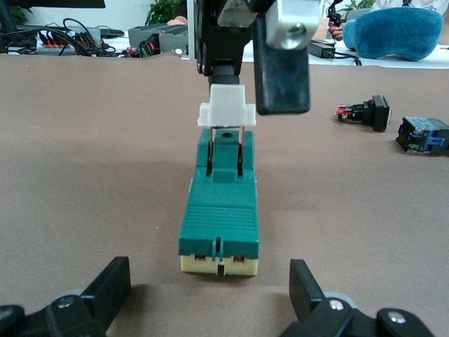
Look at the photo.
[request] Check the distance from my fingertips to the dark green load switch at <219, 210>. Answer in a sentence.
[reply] From the fingertips, the distance to the dark green load switch at <219, 210> comes to 4.0cm.
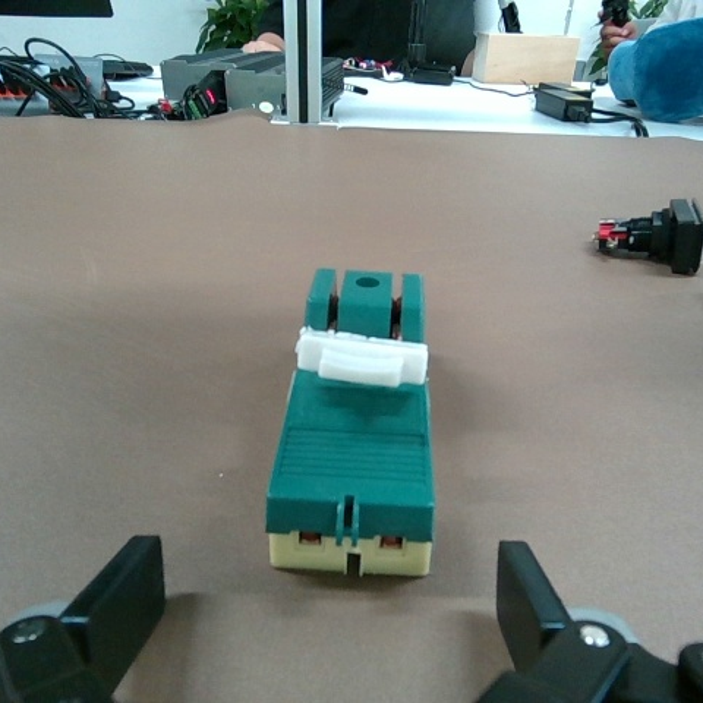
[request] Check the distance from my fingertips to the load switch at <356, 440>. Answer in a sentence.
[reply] From the fingertips, the distance to the load switch at <356, 440> comes to 4.0cm.
